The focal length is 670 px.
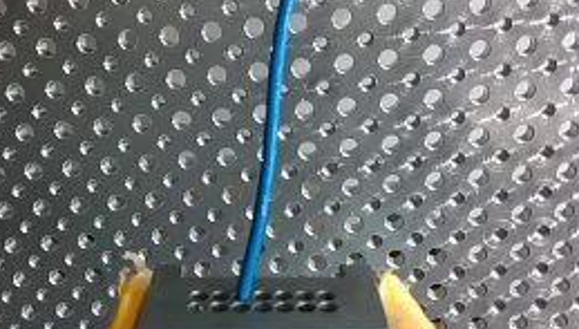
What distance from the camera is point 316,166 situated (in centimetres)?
33.1

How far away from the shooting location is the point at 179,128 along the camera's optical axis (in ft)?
1.077

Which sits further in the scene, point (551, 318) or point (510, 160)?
point (551, 318)

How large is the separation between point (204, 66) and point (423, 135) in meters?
0.109

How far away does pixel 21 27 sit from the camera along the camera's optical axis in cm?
31.9

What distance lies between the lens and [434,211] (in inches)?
13.26

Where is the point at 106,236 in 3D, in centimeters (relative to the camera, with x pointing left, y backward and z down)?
(9.6, -34.5, 3.7)

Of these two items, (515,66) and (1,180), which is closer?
(515,66)

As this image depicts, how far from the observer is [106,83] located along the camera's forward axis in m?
0.322

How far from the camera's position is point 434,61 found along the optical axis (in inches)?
12.39

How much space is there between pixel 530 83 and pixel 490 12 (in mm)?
38

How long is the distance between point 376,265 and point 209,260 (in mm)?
87

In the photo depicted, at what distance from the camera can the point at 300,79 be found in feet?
1.046

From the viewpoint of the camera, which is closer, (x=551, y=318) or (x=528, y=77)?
(x=528, y=77)

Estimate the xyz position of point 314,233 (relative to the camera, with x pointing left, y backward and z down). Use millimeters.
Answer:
(-13, -343, 35)

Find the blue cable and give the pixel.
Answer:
(271,146)

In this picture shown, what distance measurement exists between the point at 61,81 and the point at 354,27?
0.463ft

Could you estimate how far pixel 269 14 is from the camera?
0.311 meters
